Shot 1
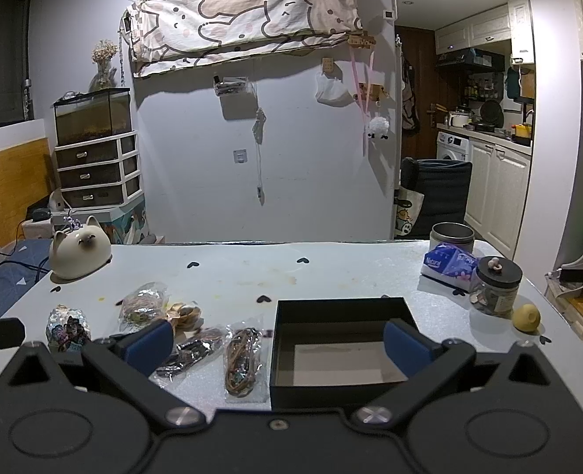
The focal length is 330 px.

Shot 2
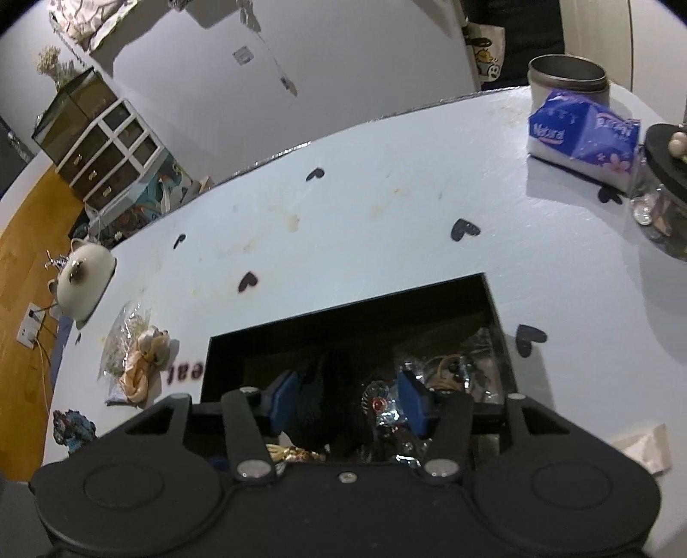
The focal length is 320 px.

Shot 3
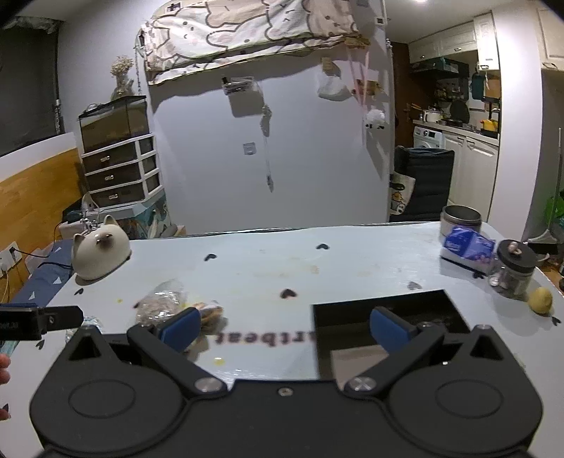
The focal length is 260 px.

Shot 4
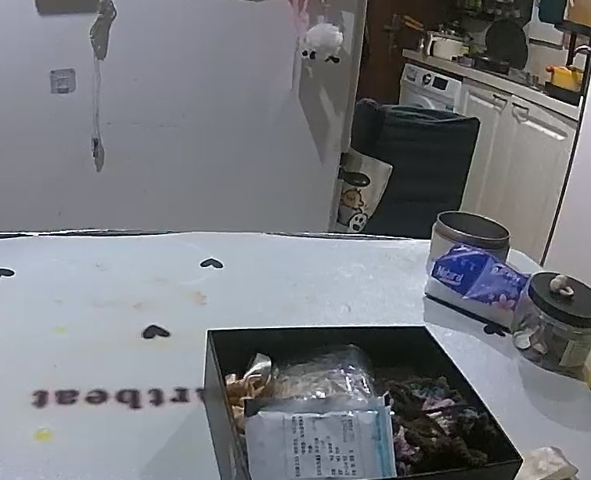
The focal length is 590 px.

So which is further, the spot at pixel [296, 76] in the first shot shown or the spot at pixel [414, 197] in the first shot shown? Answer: the spot at pixel [414, 197] in the first shot shown
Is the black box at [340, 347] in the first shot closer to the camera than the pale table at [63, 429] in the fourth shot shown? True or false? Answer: false
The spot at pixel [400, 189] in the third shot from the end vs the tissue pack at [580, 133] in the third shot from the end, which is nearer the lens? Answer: the tissue pack at [580, 133] in the third shot from the end
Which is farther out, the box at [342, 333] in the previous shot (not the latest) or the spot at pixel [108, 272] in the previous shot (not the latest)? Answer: the spot at pixel [108, 272] in the previous shot (not the latest)
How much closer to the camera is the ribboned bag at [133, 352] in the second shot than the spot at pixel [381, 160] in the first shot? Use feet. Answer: 3.4 ft
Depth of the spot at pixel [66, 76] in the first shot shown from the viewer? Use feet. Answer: 3.9 ft
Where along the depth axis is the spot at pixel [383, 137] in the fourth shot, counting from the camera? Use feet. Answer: 5.1 ft
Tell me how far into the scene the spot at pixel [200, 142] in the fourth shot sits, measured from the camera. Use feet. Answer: 4.6 ft
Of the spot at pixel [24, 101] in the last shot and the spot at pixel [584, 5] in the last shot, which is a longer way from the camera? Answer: the spot at pixel [584, 5] in the last shot
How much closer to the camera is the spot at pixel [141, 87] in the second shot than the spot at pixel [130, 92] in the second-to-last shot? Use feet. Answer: 0.6 ft
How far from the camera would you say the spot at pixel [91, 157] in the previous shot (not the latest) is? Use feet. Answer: 3.1 ft
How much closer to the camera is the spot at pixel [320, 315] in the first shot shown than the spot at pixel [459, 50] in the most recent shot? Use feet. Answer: 8.4 ft
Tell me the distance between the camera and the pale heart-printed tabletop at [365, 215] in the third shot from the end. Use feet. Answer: 1.1 ft
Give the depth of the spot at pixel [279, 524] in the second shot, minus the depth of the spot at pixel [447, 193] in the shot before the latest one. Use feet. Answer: -4.2 ft
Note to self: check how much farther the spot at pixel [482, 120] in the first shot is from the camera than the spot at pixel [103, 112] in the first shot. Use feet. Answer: 5.0 ft
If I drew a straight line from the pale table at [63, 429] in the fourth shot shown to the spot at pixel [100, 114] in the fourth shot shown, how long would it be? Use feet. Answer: 3.4 ft
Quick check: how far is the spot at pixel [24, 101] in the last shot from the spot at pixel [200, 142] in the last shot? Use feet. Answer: 1.4 ft
